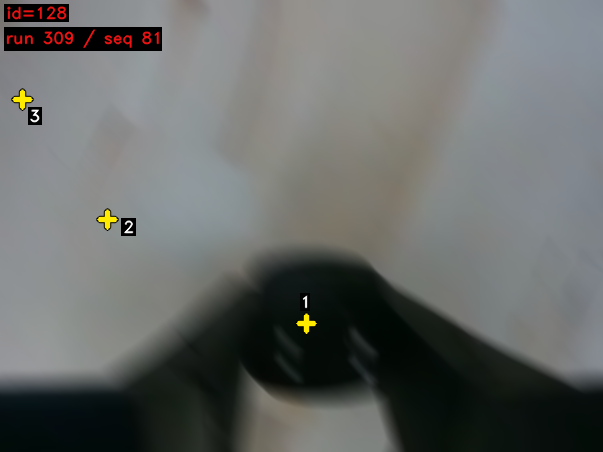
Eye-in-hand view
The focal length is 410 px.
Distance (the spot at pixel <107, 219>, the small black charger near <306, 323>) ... 6.7 cm
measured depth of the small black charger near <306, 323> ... 8.3 cm
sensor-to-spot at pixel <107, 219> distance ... 11.3 cm
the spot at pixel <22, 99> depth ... 11.1 cm
